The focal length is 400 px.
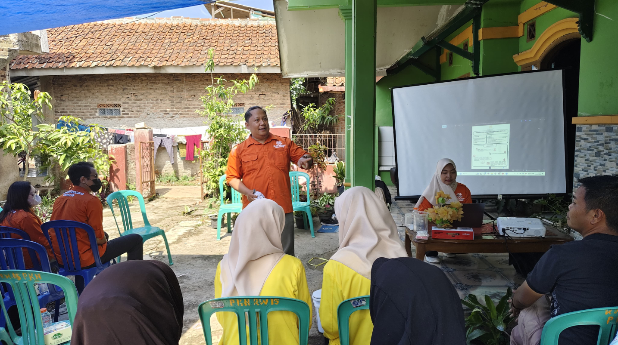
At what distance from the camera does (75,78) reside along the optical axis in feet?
36.4

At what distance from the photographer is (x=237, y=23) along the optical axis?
1320cm

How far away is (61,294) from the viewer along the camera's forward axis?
3.04 meters

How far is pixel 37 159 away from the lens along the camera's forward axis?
8.90 meters

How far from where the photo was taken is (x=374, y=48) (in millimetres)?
3277

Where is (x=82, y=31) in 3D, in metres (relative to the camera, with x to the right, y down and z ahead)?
(-7.16, -4.46, 12.59)

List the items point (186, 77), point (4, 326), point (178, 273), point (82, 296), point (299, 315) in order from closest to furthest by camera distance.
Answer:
point (82, 296), point (299, 315), point (4, 326), point (178, 273), point (186, 77)

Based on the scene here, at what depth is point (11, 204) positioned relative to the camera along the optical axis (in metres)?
3.26

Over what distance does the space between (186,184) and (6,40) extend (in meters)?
5.59

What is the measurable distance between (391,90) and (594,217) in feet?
13.0

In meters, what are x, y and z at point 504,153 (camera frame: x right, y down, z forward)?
(2.55, -0.25, 5.21)

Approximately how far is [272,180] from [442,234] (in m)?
1.57

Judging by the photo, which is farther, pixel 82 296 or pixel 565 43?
pixel 565 43

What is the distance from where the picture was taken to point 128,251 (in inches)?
153

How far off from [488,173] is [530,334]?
3575 mm

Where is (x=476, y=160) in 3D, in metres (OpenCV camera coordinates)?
(2.24, -0.16, 5.34)

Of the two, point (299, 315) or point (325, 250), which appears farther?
point (325, 250)

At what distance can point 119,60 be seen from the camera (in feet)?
34.8

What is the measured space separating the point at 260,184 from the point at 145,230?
168 cm

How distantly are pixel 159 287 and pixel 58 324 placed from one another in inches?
38.2

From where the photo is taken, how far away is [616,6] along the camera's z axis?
3.37 m

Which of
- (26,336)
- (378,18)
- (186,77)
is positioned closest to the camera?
(26,336)

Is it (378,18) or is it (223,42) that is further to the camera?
(223,42)
